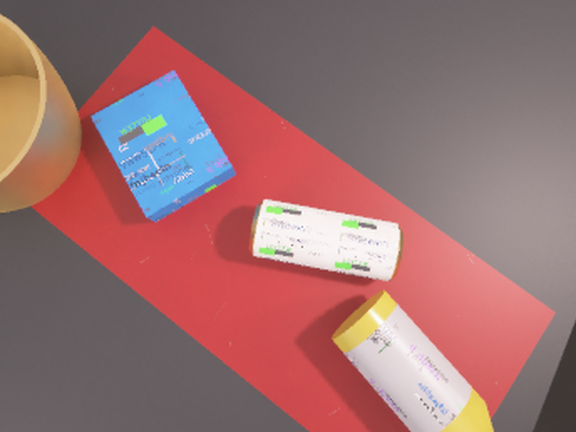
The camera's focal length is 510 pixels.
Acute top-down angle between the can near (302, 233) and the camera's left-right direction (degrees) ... 11
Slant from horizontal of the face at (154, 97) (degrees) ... 0
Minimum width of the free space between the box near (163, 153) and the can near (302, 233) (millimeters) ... 41
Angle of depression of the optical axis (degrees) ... 82
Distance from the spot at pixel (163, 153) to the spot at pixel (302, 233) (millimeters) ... 152
